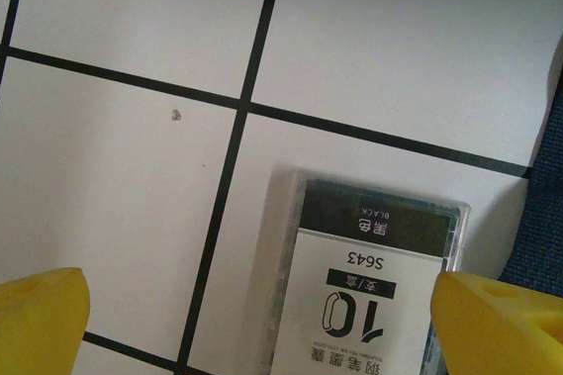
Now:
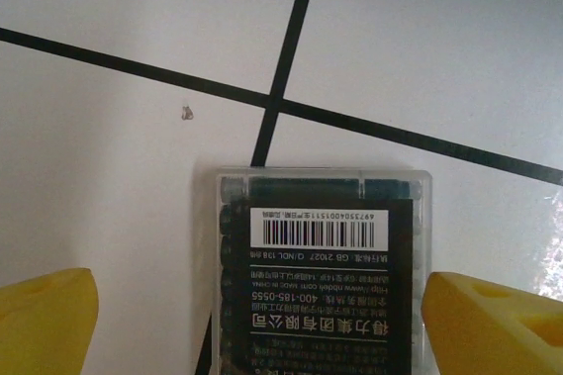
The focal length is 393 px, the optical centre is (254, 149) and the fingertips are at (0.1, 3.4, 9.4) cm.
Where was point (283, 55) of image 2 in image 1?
[250, 67]
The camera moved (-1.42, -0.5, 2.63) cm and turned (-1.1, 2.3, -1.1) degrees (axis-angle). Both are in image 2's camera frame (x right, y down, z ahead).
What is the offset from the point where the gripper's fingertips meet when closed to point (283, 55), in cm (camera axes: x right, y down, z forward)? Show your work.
Same point in image 1: (250, 67)
Lens distortion: small
Corrected for the turn = (250, 67) rotated by (1.1, -2.3, 1.1) degrees = (236, 59)
Disparity in x = 236 - 283 = -47 px
Pixels from centre = 236 - 254 = -18 px
Depth = (focal length · move right - pixels from centre · move ahead) / disparity = (393 · (-1.42) - (-18) · 2.63) / (-47) = (-558.06 - (-47.34)) / (-47) = -510.72 / (-47) = 10.9 cm
Right of the camera = (x - centre x) · depth / focal length = (283 - 254) · 10.9 / 393 = 0.8 cm
Down from the camera = (y - centre y) · depth / focal length = (55 - 149) · 10.9 / 393 = -2.6 cm
Offset = (right, down, depth) - fingertips = (0.8, -2.6, 10.9) - (0.1, 3.4, 9.4) = (0.7, -6.0, 1.5) cm
Between the fingers? no
